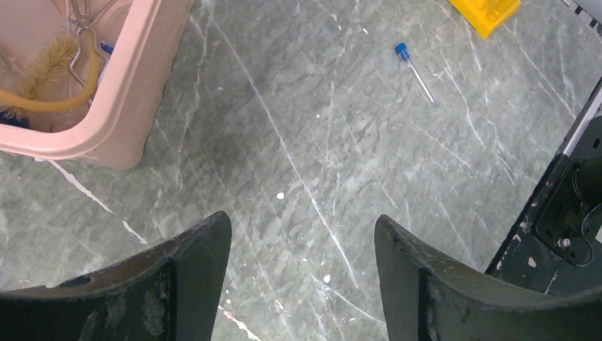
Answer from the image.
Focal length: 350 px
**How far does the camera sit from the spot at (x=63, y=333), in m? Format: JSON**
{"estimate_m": 0.053}

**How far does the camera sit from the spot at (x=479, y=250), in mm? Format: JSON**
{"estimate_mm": 375}

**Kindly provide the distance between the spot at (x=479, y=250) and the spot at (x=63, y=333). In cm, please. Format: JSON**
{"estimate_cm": 40.2}

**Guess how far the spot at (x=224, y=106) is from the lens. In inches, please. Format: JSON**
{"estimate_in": 14.7}

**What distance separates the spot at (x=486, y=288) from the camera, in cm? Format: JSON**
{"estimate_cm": 7.0}

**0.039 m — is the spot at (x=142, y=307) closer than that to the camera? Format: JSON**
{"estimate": false}

